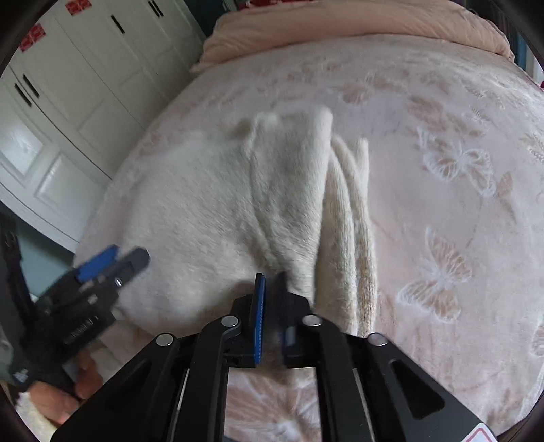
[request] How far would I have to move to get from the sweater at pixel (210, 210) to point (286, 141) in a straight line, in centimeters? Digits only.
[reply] 8.6
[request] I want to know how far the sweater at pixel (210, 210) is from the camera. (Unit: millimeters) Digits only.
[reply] 161
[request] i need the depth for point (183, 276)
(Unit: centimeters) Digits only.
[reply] 14.0
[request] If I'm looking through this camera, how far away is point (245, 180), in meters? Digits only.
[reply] 0.164
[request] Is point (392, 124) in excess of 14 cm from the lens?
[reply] yes
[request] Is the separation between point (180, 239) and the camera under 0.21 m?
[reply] yes
